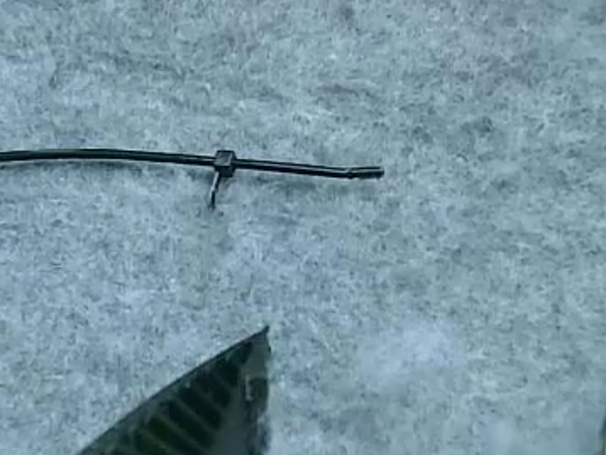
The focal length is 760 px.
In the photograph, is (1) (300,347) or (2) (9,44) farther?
(2) (9,44)

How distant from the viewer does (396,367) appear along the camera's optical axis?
155mm

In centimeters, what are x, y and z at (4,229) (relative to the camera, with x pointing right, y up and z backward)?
(-6.8, 0.0, -17.3)

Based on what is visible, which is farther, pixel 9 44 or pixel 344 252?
pixel 9 44

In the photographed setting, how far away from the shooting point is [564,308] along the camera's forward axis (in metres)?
0.154

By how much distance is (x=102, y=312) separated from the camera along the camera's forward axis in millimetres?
166

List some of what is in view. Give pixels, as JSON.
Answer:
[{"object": "thin black plastic cable tie", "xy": [215, 163]}]

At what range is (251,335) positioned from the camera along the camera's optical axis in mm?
159

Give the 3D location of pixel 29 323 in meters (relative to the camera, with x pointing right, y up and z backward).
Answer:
(-0.060, -0.021, -0.167)

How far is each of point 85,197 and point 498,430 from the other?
4.00 inches

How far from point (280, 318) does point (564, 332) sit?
0.188 feet

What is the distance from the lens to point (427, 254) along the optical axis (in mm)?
160

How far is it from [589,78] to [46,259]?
0.407ft

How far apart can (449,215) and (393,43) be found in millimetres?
41

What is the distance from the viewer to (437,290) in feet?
0.518

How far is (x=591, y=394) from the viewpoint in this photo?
15.0 cm

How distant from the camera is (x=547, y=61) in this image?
16.6 centimetres
